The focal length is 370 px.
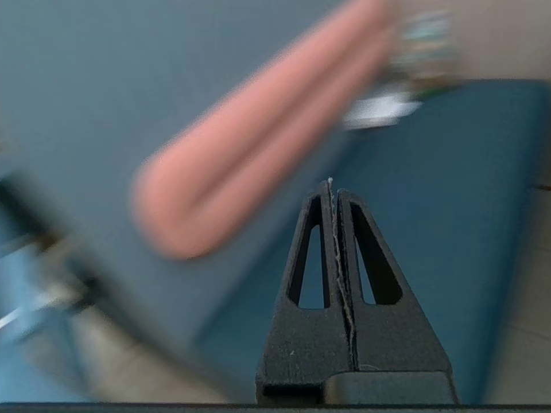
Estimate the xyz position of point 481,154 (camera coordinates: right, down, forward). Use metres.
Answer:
(0.524, -0.134, 0.919)

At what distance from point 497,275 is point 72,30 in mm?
759

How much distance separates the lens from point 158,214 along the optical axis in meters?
0.576

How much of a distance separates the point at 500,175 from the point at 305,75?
50.9 cm

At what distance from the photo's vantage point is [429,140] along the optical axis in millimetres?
1022

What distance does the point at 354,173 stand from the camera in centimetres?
100.8

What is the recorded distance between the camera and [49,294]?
854 millimetres

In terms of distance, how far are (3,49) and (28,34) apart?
3.3 cm

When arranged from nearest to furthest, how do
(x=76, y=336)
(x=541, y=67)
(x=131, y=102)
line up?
(x=131, y=102) < (x=76, y=336) < (x=541, y=67)

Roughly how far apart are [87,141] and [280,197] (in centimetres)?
45.6

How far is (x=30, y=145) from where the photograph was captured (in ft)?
1.498

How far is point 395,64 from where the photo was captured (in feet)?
3.987

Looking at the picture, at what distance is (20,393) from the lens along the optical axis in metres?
0.797

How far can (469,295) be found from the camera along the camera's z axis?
65.4cm

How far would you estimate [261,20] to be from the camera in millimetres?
751

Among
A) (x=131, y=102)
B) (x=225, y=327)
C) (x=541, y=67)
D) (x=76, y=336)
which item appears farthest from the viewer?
(x=541, y=67)

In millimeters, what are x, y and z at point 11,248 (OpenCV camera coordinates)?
(-614, 99, 901)

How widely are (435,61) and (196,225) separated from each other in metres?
0.990

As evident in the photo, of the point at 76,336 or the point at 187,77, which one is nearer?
the point at 187,77

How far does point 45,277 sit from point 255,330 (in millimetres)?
536

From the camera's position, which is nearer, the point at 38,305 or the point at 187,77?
the point at 187,77

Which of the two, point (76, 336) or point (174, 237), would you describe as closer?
point (174, 237)

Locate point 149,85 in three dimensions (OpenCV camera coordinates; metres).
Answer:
(-0.186, -0.179, 0.568)
